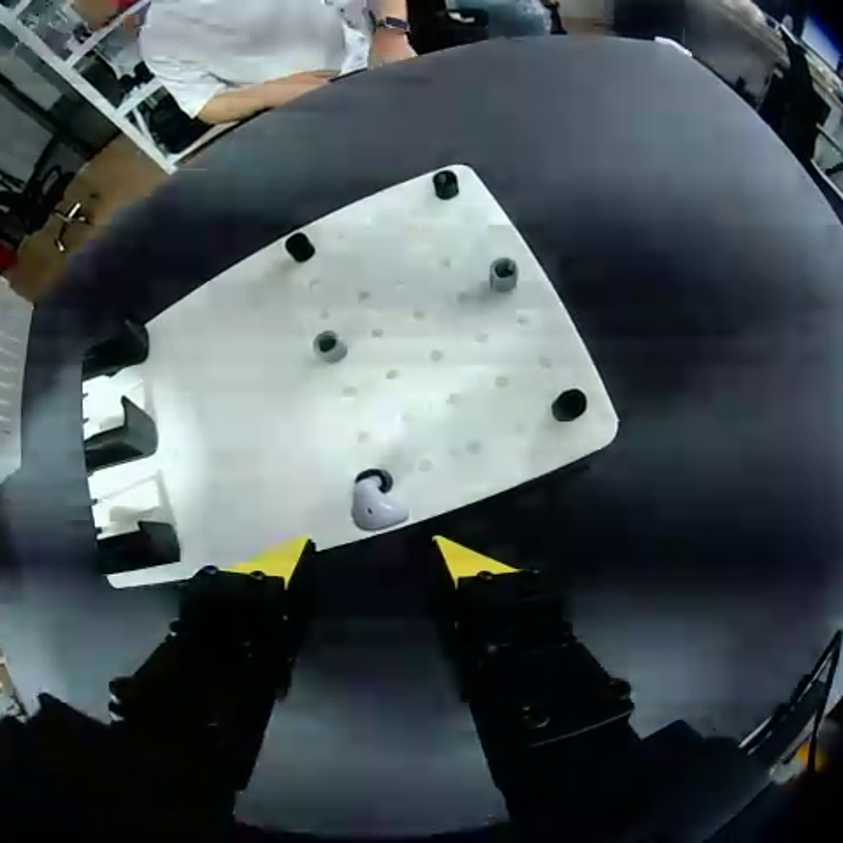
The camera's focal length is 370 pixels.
Which way in the image, up or down, should the robot move the white board seen at column 438, row 350 to put it at the earbud?
Answer:
Down.
Quick check: is the earbud less than 26 millimetres wide?
Answer:
Yep.
